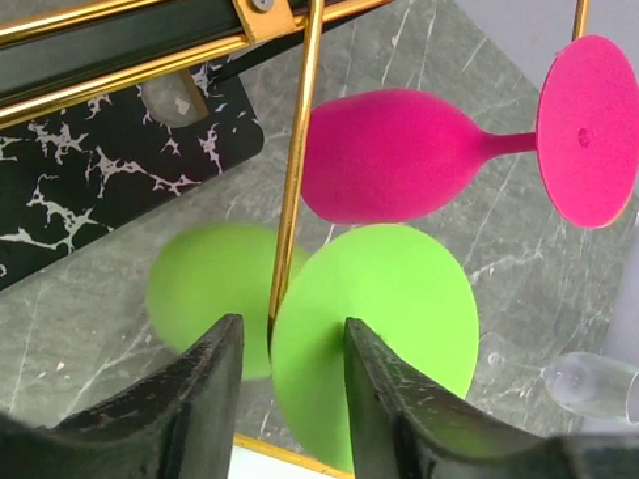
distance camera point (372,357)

11.2 cm

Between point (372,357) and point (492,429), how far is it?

4.4 cm

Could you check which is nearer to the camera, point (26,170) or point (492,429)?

point (492,429)

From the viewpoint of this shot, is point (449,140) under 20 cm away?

no

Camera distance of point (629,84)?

21.7 cm

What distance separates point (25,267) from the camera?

33.2 cm

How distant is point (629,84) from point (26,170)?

34.1 cm

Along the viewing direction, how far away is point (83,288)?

37.2 cm

